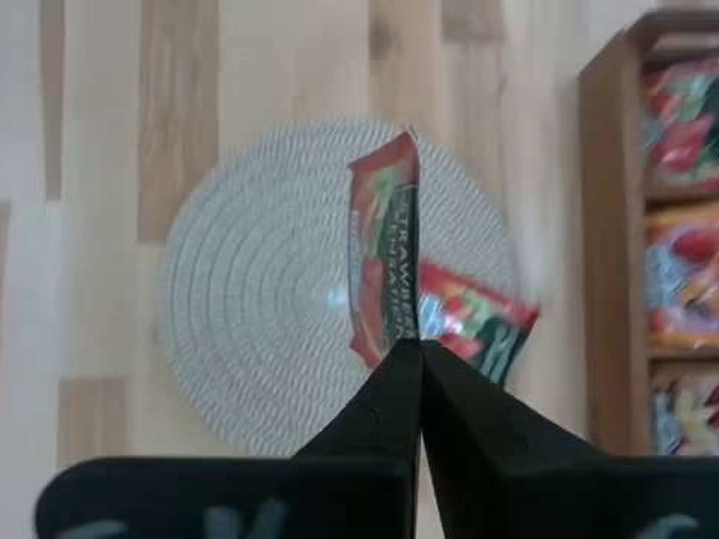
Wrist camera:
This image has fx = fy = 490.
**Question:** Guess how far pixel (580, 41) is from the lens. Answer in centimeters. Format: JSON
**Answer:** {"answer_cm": 28.4}

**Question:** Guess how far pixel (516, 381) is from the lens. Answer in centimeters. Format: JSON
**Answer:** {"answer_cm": 27.0}

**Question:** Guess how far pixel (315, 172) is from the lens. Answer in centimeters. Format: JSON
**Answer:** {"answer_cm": 27.3}

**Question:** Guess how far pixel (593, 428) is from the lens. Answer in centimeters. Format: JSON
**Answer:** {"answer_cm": 26.1}

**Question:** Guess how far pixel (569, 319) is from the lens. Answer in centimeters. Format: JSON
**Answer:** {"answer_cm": 27.2}

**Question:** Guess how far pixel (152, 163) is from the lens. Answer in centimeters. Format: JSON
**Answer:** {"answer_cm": 27.9}

